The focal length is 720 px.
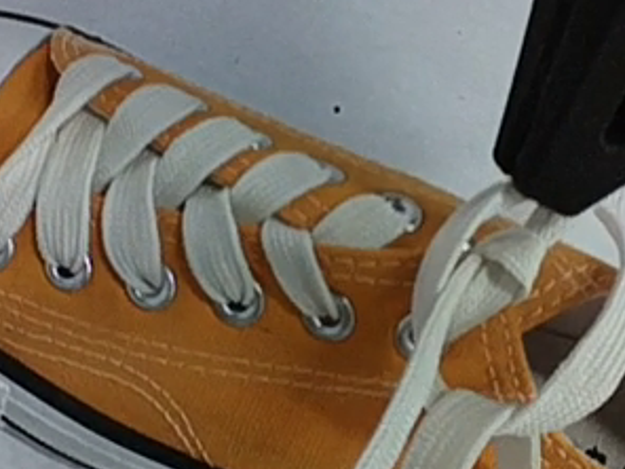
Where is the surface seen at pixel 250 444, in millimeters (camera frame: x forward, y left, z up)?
(131, 12, -39)

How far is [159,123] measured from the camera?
0.135 meters

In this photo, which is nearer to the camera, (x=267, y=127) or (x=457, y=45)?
(x=267, y=127)

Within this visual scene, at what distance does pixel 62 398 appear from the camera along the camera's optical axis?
132 mm

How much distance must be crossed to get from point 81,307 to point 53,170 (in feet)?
0.087

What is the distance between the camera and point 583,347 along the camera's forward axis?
0.351 feet

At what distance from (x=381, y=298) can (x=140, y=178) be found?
0.050 m

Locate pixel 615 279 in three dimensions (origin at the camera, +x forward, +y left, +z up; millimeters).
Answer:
(126, -56, -8)

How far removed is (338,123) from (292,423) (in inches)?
4.17

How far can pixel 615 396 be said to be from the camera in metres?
0.159

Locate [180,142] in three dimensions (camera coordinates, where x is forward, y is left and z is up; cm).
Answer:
(13.3, 2.5, 1.7)

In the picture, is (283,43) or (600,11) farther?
(283,43)

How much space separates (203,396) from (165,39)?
12.3cm

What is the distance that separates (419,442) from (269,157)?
0.190 feet

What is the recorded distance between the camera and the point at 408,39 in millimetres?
233

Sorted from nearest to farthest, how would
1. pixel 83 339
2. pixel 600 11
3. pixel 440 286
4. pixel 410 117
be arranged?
pixel 600 11
pixel 440 286
pixel 83 339
pixel 410 117

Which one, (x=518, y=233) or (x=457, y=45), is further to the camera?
(x=457, y=45)

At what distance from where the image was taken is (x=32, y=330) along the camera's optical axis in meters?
0.132

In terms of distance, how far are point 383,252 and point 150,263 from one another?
42 millimetres

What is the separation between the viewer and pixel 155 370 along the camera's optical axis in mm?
131

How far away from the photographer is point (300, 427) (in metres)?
0.130

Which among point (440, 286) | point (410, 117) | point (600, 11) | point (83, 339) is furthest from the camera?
point (410, 117)

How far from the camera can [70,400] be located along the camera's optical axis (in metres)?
0.132
